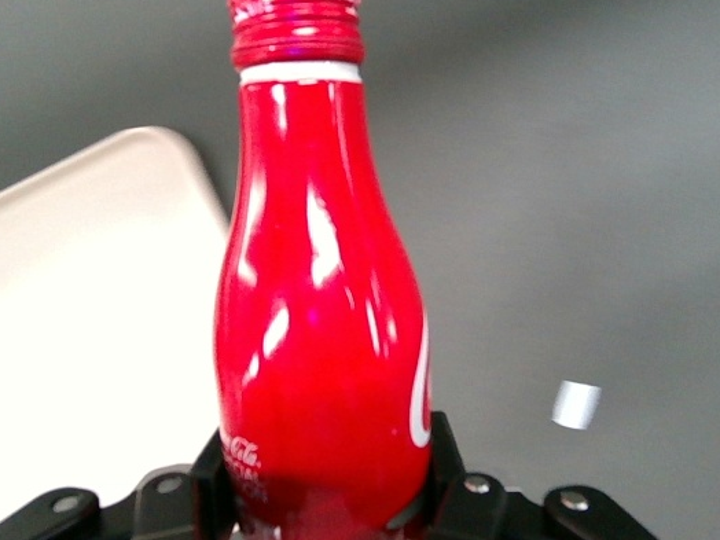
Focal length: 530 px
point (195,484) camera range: 0.112 m.
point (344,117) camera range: 0.102 m.
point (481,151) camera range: 0.340 m.
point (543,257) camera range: 0.340 m.
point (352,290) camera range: 0.102 m.
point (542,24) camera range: 0.334 m.
